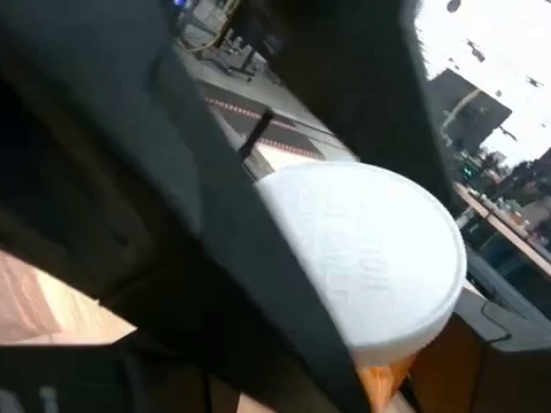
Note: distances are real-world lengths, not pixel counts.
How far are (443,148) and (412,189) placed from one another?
35mm

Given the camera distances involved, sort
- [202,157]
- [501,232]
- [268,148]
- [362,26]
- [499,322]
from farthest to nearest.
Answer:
[501,232] → [268,148] → [362,26] → [499,322] → [202,157]

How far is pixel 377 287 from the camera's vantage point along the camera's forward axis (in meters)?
0.058

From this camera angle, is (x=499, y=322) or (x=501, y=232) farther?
(x=501, y=232)

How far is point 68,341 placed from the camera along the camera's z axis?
0.250m

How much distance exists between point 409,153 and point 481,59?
3663mm

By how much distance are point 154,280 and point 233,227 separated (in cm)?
1.3

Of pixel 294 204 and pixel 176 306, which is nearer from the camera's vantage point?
pixel 176 306

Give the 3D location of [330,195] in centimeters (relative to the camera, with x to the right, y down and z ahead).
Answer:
(1.1, -0.2, 7.2)

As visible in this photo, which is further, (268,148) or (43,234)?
(268,148)

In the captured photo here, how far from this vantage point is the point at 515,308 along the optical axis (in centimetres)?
236.6

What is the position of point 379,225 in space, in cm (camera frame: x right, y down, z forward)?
(1.9, 0.3, 6.6)

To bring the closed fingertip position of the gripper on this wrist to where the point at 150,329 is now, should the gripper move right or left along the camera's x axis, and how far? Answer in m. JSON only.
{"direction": "left", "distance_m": 0.030}

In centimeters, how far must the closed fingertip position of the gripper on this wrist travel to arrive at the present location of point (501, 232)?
296.9

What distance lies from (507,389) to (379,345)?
22mm

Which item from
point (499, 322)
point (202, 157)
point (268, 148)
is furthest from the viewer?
point (268, 148)

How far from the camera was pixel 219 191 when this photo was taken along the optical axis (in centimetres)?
3.8

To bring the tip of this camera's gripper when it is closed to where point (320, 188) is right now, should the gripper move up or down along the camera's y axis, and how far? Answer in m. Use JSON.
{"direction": "up", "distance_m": 0.023}

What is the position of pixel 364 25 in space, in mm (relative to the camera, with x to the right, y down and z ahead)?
(25, -50, 102)

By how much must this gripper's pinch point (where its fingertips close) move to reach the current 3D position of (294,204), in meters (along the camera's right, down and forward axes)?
(-0.009, -0.020, -0.039)

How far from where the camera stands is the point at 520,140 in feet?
9.337

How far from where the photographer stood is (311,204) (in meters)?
0.070

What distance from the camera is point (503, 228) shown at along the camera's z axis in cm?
260.9

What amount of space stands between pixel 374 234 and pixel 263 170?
236 millimetres

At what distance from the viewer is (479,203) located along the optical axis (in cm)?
272.9

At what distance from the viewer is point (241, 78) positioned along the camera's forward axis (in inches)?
184.17

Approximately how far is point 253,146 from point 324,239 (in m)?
0.248
